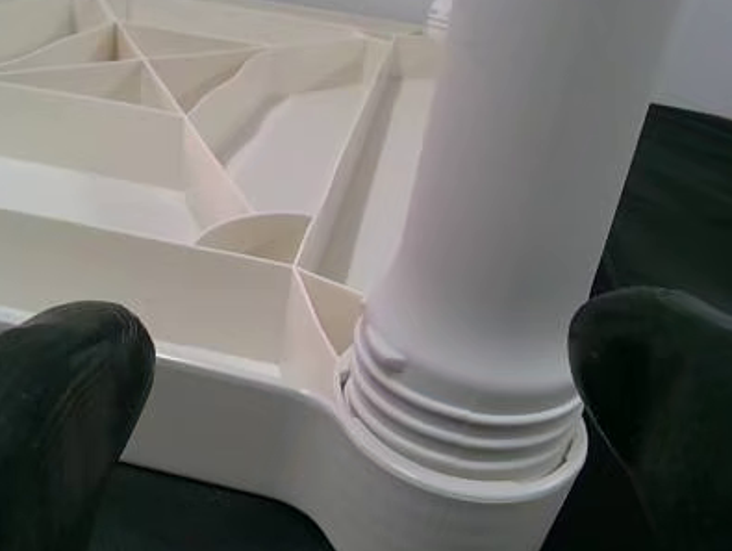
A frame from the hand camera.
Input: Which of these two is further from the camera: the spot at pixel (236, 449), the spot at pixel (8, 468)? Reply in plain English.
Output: Of the spot at pixel (236, 449) and the spot at pixel (8, 468), the one with the larger depth is the spot at pixel (236, 449).
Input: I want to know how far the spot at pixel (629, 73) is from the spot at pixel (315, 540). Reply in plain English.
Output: The spot at pixel (629, 73) and the spot at pixel (315, 540) sit about 123mm from each other.
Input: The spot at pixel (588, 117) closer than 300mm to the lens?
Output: yes
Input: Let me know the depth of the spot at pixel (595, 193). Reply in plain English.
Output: The spot at pixel (595, 193) has a depth from the camera of 130mm.
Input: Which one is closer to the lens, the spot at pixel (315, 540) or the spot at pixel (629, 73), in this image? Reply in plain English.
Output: Checking the spot at pixel (315, 540) against the spot at pixel (629, 73), the one with less depth is the spot at pixel (629, 73).
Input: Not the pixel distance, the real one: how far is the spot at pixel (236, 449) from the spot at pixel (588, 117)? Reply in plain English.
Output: The segment joining the spot at pixel (236, 449) and the spot at pixel (588, 117) has a length of 108mm.
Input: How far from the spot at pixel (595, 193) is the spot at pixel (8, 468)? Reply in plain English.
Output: The spot at pixel (595, 193) lies at a distance from the spot at pixel (8, 468) of about 102mm.
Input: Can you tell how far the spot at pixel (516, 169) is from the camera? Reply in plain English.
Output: The spot at pixel (516, 169) sits 126mm from the camera.
